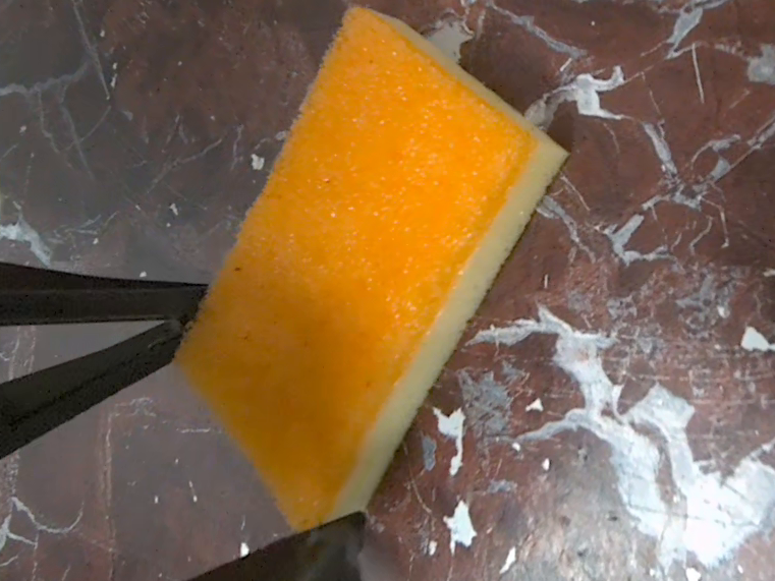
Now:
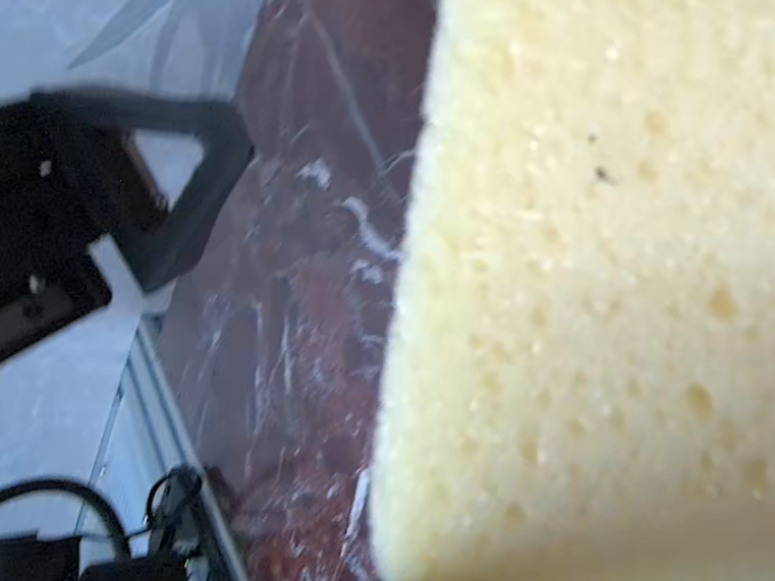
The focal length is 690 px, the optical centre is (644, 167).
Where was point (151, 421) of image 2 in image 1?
out of view
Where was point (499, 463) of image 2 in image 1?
moved
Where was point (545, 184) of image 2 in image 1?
moved
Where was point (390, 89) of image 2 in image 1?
out of view
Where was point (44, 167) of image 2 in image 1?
out of view
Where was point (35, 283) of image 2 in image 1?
out of view
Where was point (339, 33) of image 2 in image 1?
out of view
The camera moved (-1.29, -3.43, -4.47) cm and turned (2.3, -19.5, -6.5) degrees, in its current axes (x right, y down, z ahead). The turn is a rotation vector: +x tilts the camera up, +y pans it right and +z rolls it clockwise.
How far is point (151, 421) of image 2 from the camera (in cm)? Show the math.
Match in image 1: out of view, so can't triangulate
Depth by eye ≈ 61.1 cm
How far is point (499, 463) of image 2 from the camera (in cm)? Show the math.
Match in image 1: it moved, so can't triangulate
Depth by eye ≈ 7.3 cm
